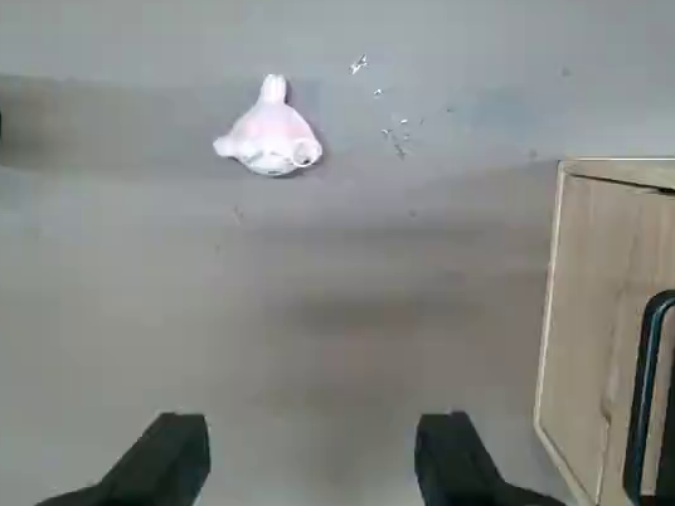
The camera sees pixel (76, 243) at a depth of 57.8 centimetres.
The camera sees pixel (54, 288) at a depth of 59.1 centimetres.
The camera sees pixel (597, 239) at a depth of 45.7 centimetres.
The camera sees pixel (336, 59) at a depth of 52.5 centimetres.
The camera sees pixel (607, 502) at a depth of 42.8 centimetres.
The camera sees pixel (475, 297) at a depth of 58.1 centimetres.
